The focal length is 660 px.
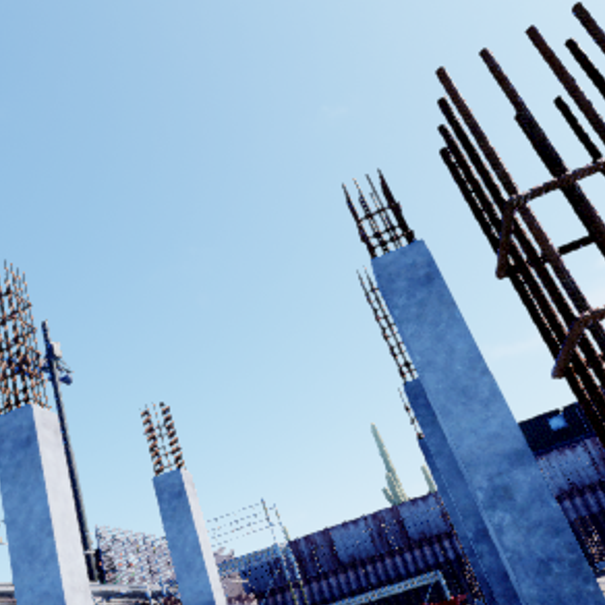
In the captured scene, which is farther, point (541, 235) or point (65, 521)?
point (65, 521)

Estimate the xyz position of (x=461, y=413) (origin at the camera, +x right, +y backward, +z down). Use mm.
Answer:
(1495, -6737, 1118)

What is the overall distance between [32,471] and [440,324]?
4921mm

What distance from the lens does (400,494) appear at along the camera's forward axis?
47.8 meters

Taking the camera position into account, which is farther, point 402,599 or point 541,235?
point 402,599

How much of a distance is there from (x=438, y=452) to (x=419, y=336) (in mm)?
5004

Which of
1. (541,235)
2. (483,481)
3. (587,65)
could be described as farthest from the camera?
(483,481)

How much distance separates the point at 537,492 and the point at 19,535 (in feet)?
18.0

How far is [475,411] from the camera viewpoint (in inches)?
265

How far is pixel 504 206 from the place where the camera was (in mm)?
2048

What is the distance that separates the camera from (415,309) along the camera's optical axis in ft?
23.8

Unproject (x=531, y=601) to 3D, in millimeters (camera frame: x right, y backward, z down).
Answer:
(1943, -5990, 2636)

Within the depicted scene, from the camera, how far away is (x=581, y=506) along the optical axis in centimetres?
3342

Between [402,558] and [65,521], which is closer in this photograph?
[65,521]

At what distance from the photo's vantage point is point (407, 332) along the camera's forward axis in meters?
7.17

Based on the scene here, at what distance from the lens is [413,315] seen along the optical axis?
7223mm

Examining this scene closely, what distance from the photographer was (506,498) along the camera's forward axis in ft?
20.9

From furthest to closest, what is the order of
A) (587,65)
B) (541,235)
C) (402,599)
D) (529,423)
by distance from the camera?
(529,423), (402,599), (587,65), (541,235)

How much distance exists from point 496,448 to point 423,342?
4.10ft

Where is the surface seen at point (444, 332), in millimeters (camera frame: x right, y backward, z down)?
(1396, -7087, 343)

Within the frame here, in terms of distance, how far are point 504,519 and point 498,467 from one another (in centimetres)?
47

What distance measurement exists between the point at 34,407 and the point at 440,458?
6821 millimetres

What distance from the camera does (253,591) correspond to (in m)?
36.8
